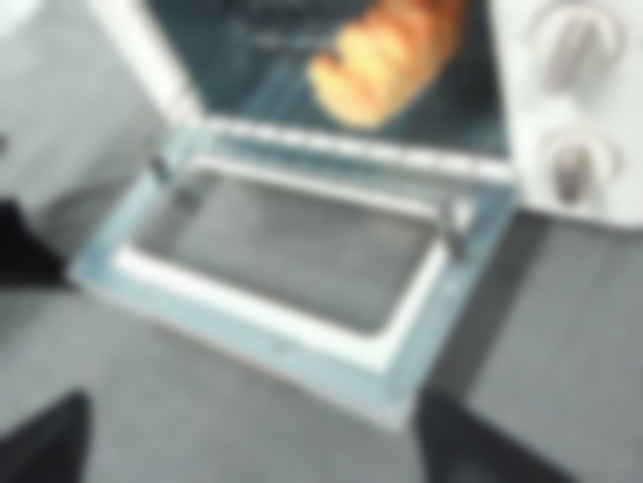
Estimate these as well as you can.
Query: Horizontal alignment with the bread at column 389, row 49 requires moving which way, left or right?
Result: Right, I think.
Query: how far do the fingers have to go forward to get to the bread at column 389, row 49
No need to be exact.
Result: 29 cm more.
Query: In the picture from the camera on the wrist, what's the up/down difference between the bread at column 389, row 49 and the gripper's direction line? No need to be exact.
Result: 5 cm up in the tool frame.
